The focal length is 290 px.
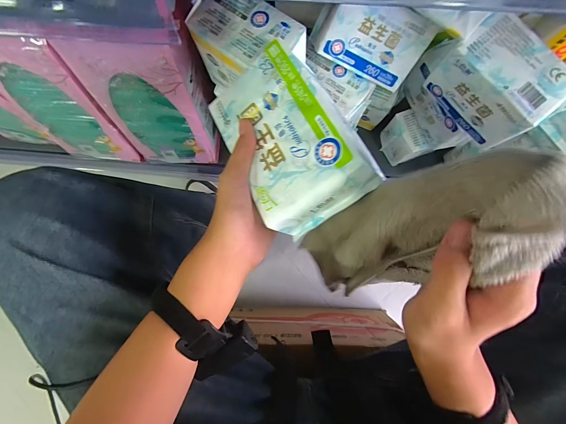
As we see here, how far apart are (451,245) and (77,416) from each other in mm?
335

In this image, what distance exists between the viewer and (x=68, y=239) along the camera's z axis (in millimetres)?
285

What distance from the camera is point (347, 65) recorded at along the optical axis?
0.439 meters

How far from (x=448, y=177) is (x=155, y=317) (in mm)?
263

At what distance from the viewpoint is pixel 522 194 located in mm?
148

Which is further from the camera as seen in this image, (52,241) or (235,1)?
(235,1)

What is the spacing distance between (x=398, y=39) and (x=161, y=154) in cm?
45.8

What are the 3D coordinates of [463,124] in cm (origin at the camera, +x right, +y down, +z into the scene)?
(27.3, -13.3, 44.8)

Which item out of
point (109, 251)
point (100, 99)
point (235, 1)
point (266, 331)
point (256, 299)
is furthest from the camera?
point (256, 299)

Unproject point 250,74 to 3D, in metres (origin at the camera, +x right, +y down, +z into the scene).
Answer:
(-0.034, -0.141, 0.300)

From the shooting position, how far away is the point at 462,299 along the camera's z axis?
0.191m

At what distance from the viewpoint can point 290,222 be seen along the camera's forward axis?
0.277 metres

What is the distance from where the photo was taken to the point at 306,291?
0.800 m

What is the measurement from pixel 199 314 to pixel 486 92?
0.430 meters

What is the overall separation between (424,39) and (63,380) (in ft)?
1.967

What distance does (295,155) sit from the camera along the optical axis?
0.264 m

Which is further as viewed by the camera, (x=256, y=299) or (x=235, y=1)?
(x=256, y=299)

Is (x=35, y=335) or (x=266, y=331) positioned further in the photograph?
(x=266, y=331)

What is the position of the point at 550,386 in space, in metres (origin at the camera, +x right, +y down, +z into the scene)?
(0.261, 0.171, 0.287)

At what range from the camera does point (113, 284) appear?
29.3 cm

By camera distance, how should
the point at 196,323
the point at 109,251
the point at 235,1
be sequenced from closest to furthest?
the point at 196,323 → the point at 109,251 → the point at 235,1

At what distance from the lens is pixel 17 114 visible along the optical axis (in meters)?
0.502

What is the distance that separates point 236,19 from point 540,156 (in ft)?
1.125
